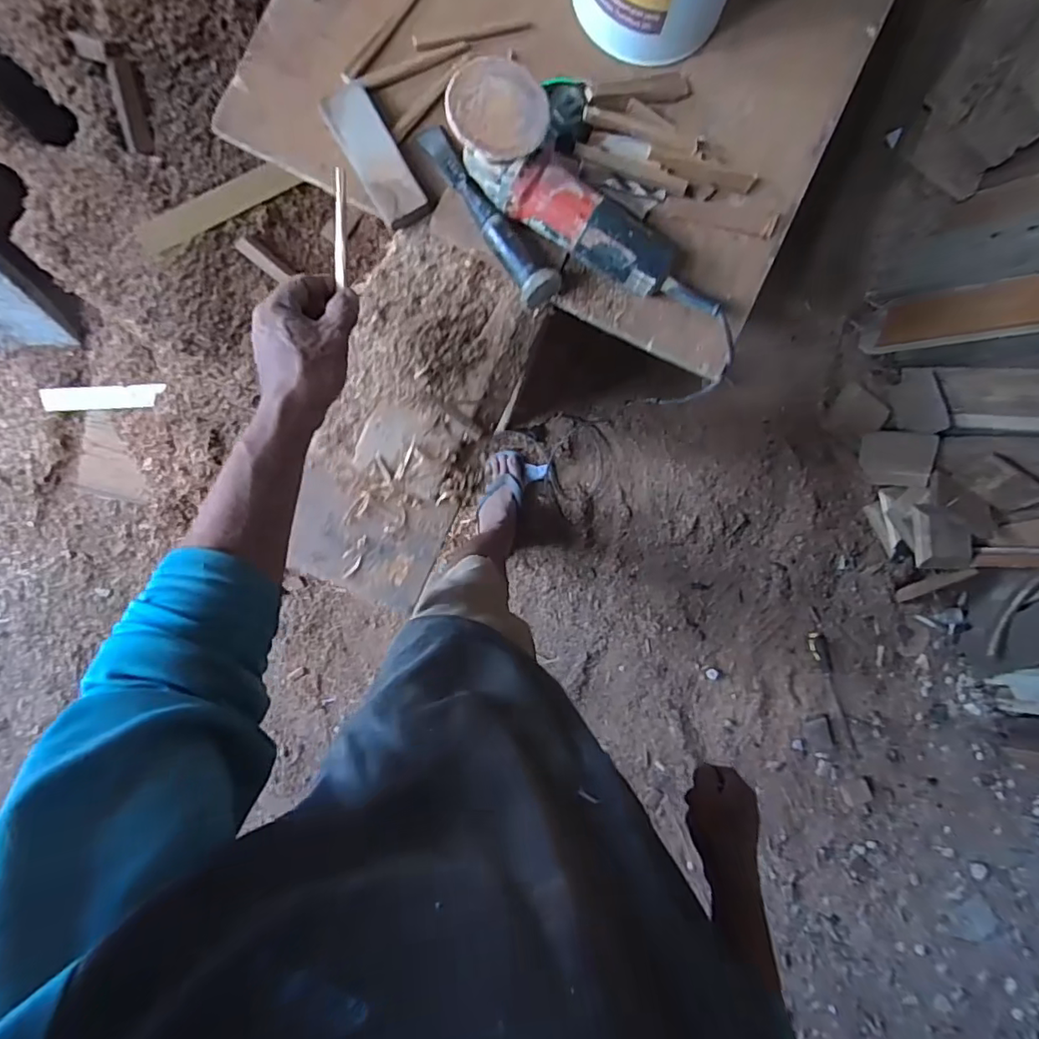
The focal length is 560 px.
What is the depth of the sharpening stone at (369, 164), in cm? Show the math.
Edge pixels: (337, 88), (410, 223)
Real span ≈ 16.8 cm
Span in the image = √((410 − 337)² + (223 − 88)²) = 153 px
Depth = focal length × real span / span in the image = 560 × 16.8 / 153 = 61.5 cm
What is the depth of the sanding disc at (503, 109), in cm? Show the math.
Edge pixels: (497, 55), (497, 162)
Real span ≈ 10.0 cm
Span in the image = 162 − 55 = 107 px
Depth = focal length × real span / span in the image = 560 × 10.0 / 107 = 52.3 cm
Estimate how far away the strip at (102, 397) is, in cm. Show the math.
Edge pixels: (39, 397), (163, 392)
Real span ≈ 25.2 cm
Span in the image = √((163 − 39)² + (397 − 392)²) = 124 px
Depth = focal length × real span / span in the image = 560 × 25.2 / 124 = 113.8 cm
